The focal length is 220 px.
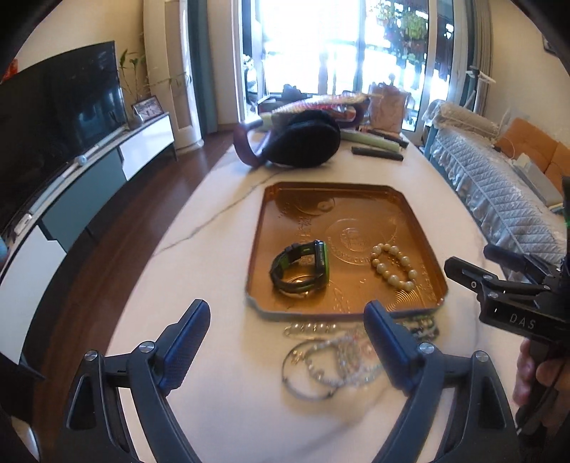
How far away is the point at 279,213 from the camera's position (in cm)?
34.7

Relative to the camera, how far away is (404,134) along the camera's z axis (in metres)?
1.854

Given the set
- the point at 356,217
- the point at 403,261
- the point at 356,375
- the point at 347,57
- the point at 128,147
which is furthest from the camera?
the point at 347,57

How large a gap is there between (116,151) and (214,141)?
1.030 m

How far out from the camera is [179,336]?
76 millimetres

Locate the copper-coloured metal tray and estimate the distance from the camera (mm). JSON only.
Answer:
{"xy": [271, 214], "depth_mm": 347}

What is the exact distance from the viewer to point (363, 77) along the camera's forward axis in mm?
1572

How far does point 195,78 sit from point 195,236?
6.316 feet

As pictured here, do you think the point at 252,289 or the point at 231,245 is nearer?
the point at 252,289

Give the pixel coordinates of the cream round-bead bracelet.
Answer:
(392, 265)

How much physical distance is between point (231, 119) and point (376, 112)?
65.25 inches

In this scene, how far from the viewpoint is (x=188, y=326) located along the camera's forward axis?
84mm

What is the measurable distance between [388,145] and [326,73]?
162.9cm

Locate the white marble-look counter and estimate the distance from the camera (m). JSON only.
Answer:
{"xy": [214, 374], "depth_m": 0.178}

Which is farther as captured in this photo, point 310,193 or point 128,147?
point 128,147

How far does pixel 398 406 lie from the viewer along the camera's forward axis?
14.7cm

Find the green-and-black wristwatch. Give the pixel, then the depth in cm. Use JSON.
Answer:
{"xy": [303, 267], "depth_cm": 27.1}

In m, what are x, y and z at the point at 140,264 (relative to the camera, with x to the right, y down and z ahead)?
(-0.633, 0.099, 0.801)

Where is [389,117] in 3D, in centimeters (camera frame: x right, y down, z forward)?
(39.9, -47.8, 68.0)

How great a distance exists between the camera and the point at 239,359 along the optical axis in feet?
0.630

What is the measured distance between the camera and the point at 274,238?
30.9 cm
